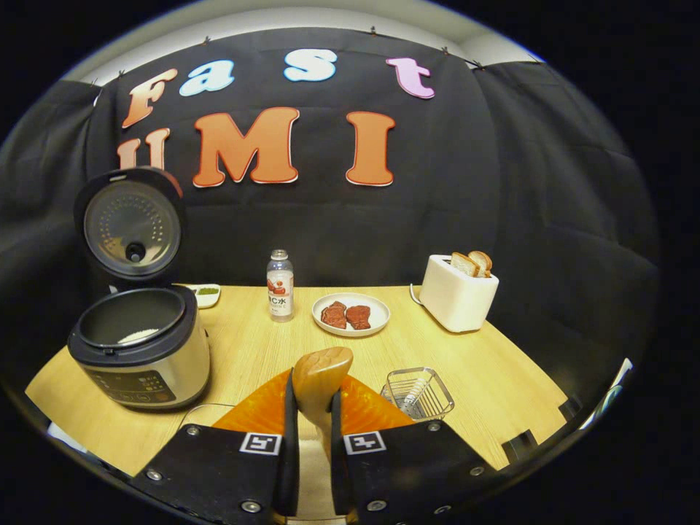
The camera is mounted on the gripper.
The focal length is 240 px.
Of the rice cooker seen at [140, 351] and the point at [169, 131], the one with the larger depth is the point at [169, 131].
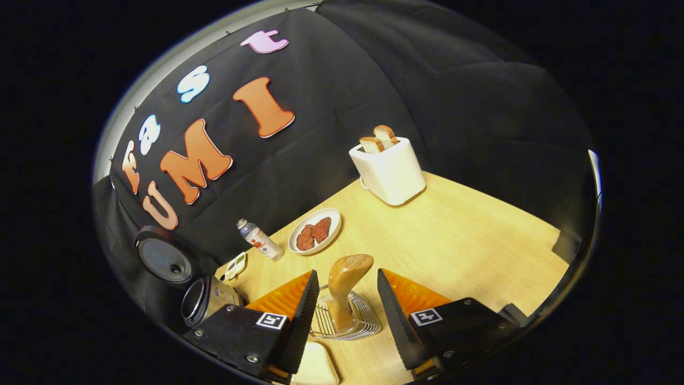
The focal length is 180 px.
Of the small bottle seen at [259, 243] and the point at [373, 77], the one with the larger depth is the point at [373, 77].
